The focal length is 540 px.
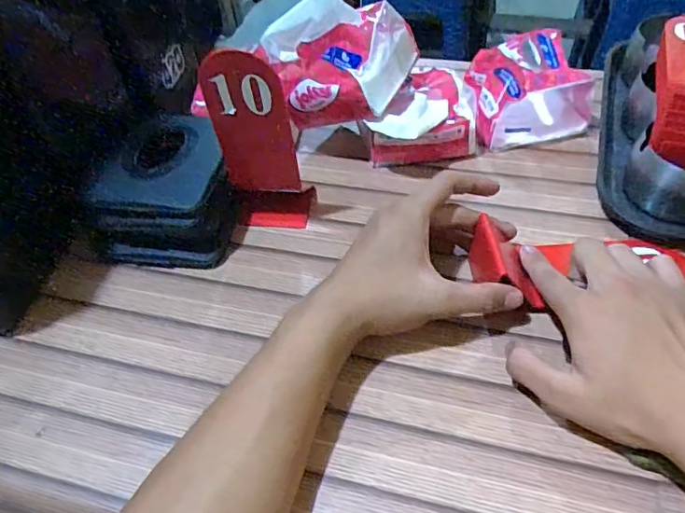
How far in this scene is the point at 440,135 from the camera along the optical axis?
480 millimetres

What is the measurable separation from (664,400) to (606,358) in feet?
0.12

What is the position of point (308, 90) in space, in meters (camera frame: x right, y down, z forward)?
(-0.029, -0.142, 0.459)

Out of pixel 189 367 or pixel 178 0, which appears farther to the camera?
pixel 178 0

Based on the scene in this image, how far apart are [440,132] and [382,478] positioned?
0.30 meters

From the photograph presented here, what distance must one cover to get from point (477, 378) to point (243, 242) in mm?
222

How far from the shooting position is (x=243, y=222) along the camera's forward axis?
1.520 feet

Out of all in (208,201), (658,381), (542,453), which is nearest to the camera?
(658,381)

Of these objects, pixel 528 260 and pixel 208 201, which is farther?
pixel 208 201

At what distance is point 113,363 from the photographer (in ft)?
1.28

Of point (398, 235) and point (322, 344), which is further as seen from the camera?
point (398, 235)

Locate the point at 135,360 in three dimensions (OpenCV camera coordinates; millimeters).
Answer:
(-151, 76, 392)

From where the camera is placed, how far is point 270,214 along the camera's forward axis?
0.47 meters

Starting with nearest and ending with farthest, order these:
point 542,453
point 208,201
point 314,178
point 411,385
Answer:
point 542,453, point 411,385, point 208,201, point 314,178

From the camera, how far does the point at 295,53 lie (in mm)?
485

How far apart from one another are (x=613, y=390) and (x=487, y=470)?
0.285ft

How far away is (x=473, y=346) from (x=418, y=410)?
6.4cm

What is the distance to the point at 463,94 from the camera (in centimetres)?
50.6

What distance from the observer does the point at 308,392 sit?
0.31 metres

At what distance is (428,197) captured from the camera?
1.203 ft

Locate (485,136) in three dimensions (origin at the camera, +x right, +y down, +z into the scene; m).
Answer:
(0.137, -0.115, 0.514)

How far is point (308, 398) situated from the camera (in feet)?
1.00

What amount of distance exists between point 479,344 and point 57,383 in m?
0.30
